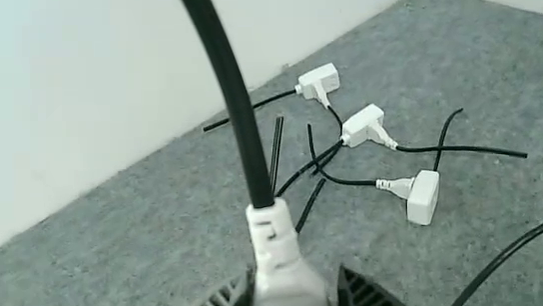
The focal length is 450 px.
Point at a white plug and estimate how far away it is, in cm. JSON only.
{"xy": [364, 125], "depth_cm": 50.0}
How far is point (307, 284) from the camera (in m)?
0.117
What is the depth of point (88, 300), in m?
0.421
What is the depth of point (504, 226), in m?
0.413
